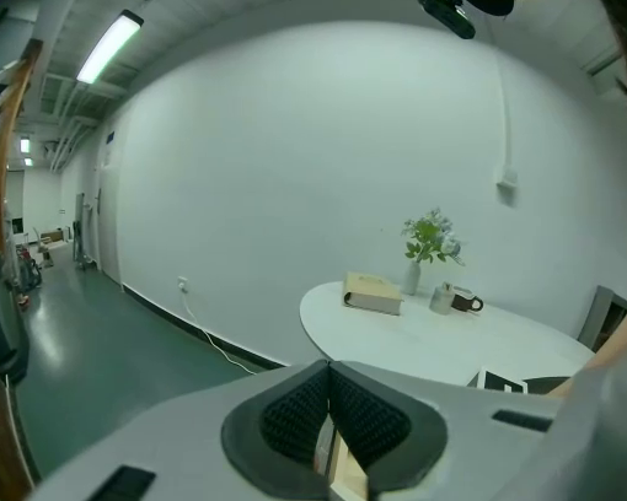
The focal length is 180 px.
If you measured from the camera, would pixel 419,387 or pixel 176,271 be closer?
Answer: Pixel 419,387.
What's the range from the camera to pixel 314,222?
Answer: 33.2 inches.
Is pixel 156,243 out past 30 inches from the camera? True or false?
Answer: True.
